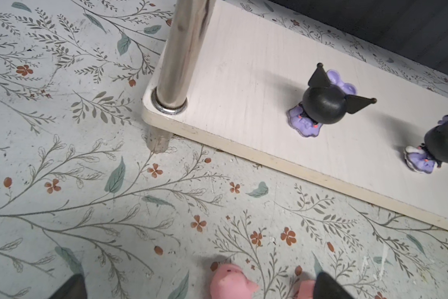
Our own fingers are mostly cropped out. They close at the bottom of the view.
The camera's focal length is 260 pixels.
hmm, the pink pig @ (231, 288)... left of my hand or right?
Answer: right
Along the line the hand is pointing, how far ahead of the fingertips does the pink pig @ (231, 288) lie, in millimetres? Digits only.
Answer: 65
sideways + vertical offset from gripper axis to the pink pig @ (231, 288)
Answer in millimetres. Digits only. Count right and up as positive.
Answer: 25, -91
